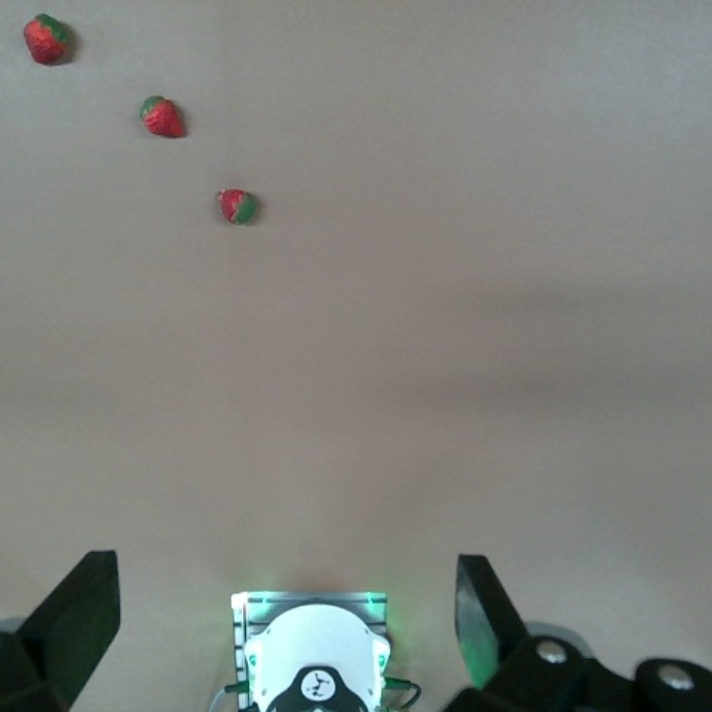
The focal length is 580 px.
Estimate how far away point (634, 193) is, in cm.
55.6
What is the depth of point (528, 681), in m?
0.097
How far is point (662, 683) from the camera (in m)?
0.095
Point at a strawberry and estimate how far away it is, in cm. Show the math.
Location: (46, 36)
Endpoints: (29, 46), (65, 29)
Apparent span = √((65 − 29)² + (46 − 29)²) = 40 px
True span ≈ 3.4 cm
Distance = focal length × true span / apparent span = 580 × 3.4 / 40 = 49.3 cm
